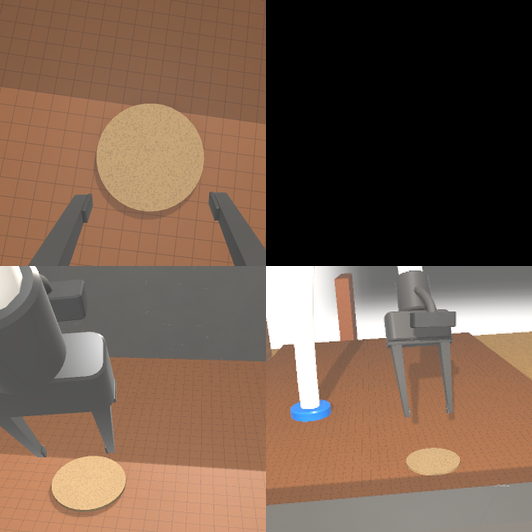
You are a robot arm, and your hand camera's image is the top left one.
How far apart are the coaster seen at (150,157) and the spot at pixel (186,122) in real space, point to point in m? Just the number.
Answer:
0.043
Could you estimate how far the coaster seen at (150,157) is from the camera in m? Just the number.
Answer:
0.216
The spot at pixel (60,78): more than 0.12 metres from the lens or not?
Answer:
Yes.
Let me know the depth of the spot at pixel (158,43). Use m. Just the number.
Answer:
0.234
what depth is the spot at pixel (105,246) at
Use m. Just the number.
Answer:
0.211
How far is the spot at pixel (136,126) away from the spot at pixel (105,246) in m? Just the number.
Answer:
0.100
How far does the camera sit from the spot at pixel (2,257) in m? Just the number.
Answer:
0.213
